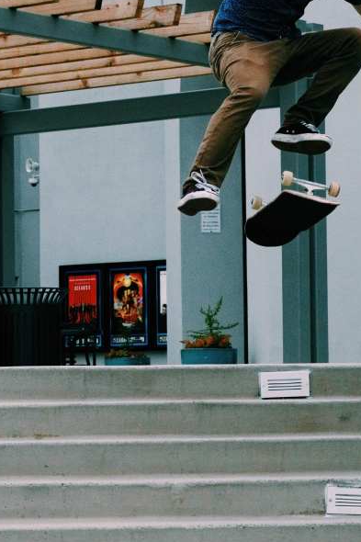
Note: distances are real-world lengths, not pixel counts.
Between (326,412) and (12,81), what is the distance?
683 cm

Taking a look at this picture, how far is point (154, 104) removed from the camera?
12.7 metres

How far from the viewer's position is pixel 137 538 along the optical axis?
6.20 metres

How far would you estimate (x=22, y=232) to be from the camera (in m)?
26.7

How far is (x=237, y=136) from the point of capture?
24.8ft

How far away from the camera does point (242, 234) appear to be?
17335mm

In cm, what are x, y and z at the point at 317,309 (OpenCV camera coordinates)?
(115, 32, 1199)

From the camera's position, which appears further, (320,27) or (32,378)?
(320,27)

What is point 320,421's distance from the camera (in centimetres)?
694

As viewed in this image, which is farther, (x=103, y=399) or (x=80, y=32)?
(x=80, y=32)

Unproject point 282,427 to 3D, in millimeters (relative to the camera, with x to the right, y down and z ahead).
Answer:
(495, 761, 6928)

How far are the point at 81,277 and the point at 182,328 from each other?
545 cm

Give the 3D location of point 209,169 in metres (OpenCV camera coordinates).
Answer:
(0.15, -0.53, 7.46)

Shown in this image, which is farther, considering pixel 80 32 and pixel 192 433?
pixel 80 32

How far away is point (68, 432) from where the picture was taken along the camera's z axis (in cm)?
687

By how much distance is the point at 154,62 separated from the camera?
489 inches

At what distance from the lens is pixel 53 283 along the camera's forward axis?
2294 cm

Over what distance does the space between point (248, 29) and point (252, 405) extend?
199 cm

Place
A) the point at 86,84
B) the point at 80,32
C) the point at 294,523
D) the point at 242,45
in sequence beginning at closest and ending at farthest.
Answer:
the point at 294,523 < the point at 242,45 < the point at 80,32 < the point at 86,84

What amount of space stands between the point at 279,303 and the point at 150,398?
21.7 ft

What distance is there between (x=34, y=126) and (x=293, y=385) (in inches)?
277

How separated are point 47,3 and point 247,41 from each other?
298cm

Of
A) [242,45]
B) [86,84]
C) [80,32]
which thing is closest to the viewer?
[242,45]
